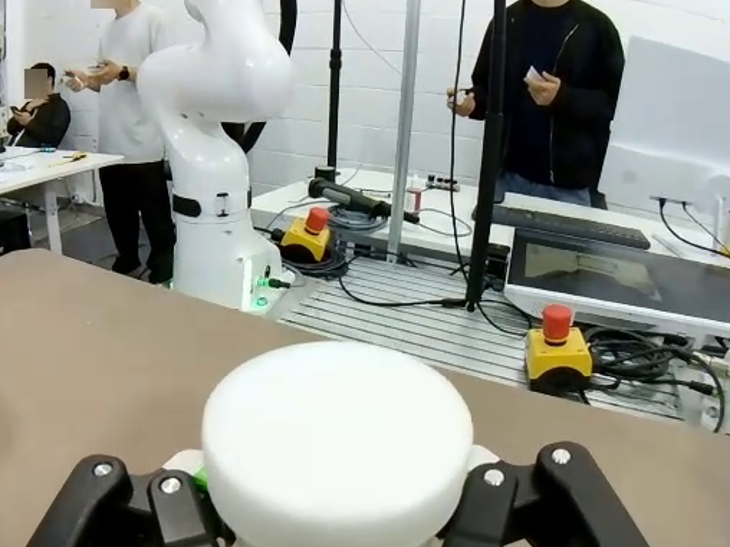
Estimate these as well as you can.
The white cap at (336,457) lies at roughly 9.3 centimetres from the camera.
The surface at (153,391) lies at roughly 36.4 centimetres from the camera.
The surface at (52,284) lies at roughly 51.8 centimetres from the camera.
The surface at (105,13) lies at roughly 296.8 centimetres from the camera.
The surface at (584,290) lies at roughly 79.5 centimetres from the camera.
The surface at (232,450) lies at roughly 9.4 centimetres from the camera.
